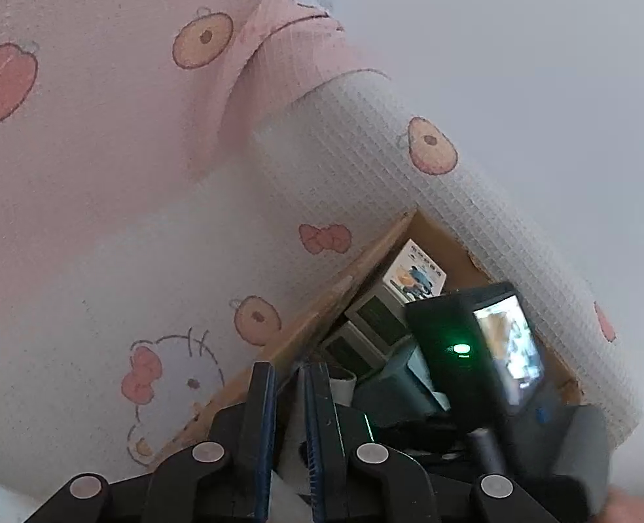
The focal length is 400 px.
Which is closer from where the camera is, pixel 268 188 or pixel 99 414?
pixel 99 414

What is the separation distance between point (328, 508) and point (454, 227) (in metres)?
0.32

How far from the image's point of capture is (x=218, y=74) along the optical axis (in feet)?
1.23

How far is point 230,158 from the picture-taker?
16.62 inches

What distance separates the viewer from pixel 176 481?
6.6 centimetres

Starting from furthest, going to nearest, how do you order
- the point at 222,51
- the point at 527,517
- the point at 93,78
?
1. the point at 222,51
2. the point at 93,78
3. the point at 527,517

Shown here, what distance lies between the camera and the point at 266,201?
425 millimetres

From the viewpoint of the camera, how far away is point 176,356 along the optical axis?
0.34 meters

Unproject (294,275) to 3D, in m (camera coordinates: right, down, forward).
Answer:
(-0.030, 0.016, 0.442)

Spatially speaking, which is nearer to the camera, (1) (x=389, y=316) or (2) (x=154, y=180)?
(1) (x=389, y=316)

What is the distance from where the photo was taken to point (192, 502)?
0.06m

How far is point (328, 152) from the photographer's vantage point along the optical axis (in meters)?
0.37

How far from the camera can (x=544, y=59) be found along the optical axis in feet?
1.25

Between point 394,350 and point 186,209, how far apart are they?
0.906ft

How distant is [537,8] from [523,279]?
32.4 cm

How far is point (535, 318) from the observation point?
0.34 metres

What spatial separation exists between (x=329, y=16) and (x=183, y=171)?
23.8 cm

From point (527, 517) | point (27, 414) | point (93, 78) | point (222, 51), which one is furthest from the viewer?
point (222, 51)

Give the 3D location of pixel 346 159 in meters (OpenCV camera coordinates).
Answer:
(0.024, -0.096, 0.370)

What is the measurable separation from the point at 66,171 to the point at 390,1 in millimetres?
402

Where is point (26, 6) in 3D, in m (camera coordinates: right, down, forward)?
(-0.215, -0.194, 0.192)

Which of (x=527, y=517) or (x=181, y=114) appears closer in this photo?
(x=527, y=517)

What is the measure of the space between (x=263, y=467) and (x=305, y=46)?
0.38 metres
